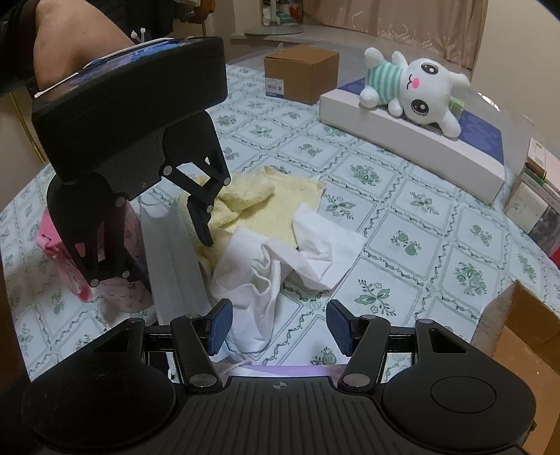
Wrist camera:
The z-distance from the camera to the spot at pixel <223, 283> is 22.1 centimeters.
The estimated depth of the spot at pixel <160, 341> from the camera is 8.4 centimeters.
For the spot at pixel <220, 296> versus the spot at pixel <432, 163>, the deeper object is the spot at pixel <432, 163>.
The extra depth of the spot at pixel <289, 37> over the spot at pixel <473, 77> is 43.5 centimeters.
